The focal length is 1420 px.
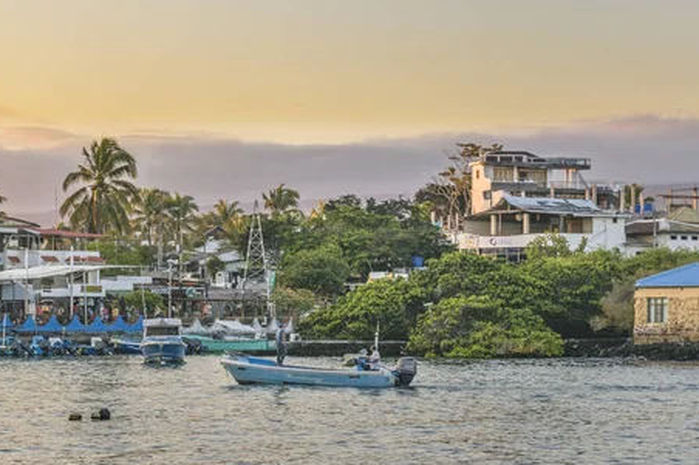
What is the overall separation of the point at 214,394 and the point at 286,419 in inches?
472

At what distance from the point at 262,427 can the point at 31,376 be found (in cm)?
3132

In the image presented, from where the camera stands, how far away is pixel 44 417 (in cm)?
5054

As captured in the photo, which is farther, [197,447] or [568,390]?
[568,390]

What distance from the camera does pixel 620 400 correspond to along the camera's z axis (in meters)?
56.9

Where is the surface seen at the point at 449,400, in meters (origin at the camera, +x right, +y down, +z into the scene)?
(4.01, 6.79, 57.19)

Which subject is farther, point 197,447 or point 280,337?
point 280,337

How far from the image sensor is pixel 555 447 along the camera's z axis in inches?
1634

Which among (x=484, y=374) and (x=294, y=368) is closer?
(x=294, y=368)

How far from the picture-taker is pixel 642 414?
51.0m

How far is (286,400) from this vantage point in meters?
57.2

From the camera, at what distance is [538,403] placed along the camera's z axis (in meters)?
56.2

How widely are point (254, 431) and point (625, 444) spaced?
1179cm

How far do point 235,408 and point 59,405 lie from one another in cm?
724

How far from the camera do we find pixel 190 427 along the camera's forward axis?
4728 cm

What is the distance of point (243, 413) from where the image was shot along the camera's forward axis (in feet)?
171

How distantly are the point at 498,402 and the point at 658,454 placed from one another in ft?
57.4

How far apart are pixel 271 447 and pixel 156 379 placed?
3256 cm

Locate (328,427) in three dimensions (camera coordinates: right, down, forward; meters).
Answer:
(-0.69, 6.45, 47.14)

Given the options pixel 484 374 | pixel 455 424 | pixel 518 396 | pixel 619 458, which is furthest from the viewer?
pixel 484 374

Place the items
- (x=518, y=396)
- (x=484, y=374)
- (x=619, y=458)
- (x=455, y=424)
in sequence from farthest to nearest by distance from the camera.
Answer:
1. (x=484, y=374)
2. (x=518, y=396)
3. (x=455, y=424)
4. (x=619, y=458)

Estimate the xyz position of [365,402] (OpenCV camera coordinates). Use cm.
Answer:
(65, 676, 5654)

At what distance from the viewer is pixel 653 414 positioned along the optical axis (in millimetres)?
50883
